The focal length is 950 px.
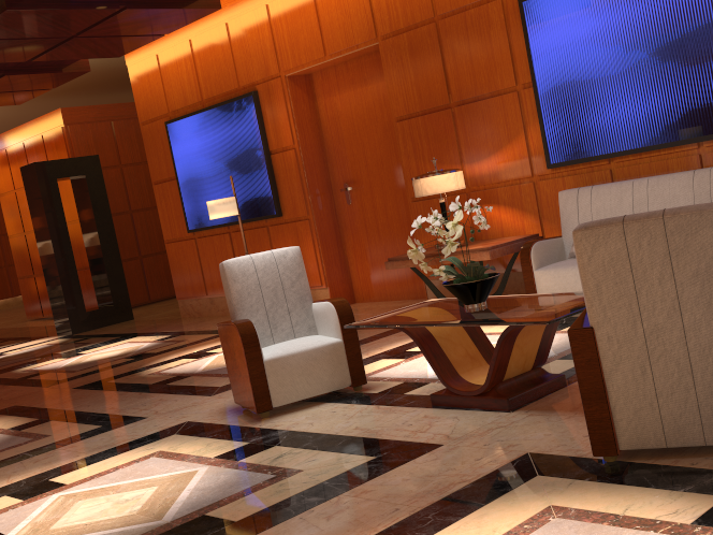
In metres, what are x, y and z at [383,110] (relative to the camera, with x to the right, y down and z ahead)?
(0.29, -1.65, 9.99)

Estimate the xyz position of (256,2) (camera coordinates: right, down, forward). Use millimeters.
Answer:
(-1108, -2940, 10664)

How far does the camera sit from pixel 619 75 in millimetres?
7375

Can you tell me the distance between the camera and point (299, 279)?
20.7 ft

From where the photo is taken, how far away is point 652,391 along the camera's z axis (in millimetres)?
3534

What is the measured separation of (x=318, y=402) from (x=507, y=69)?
3.77 metres

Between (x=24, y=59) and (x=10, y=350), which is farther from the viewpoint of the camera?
(x=10, y=350)

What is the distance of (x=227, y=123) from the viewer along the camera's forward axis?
11.4 metres

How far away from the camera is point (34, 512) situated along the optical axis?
471cm

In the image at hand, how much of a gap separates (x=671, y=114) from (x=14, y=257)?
14.5 m

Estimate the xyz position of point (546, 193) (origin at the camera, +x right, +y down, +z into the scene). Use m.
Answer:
(1.65, -0.64, 8.19)

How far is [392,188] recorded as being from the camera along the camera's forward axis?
10.1m

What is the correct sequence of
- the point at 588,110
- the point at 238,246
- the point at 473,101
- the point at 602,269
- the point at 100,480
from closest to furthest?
the point at 602,269 < the point at 100,480 < the point at 588,110 < the point at 473,101 < the point at 238,246

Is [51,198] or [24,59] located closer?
[24,59]

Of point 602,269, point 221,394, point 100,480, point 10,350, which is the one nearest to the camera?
point 602,269

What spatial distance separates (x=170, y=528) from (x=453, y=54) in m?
5.77

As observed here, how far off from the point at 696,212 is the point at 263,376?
124 inches

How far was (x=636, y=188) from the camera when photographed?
7208mm

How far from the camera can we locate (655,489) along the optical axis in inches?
131

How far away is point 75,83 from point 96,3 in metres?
9.67

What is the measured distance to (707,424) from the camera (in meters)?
3.48

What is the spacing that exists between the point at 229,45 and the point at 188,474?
7.27 m

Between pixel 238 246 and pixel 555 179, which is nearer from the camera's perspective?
pixel 555 179
